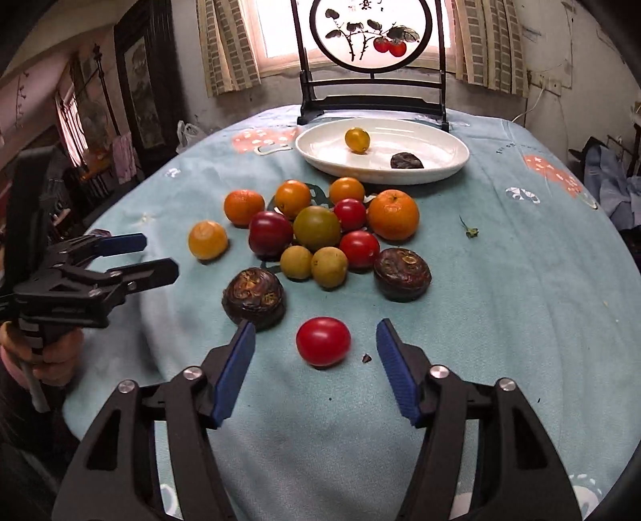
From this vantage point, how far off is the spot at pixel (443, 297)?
15.8 centimeters
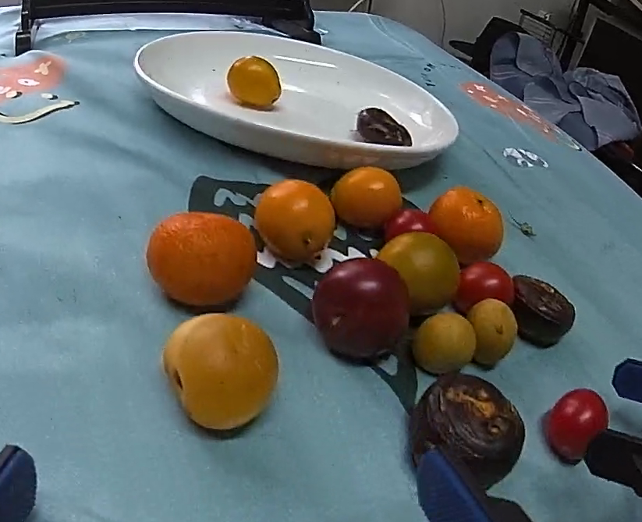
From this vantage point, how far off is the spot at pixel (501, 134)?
45.5 centimeters
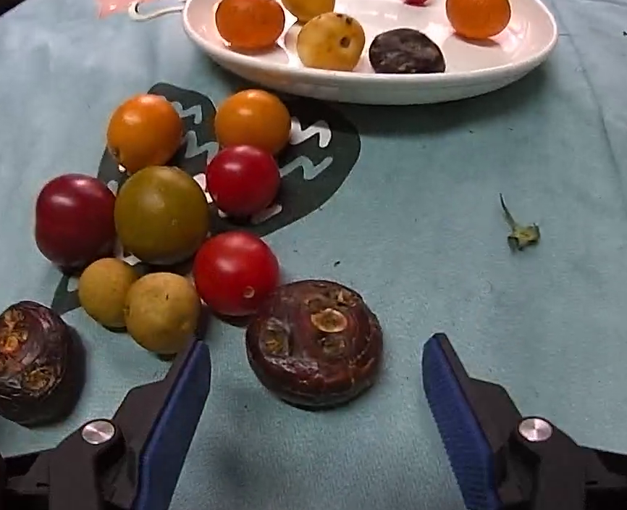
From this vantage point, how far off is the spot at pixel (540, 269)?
15.6 centimeters
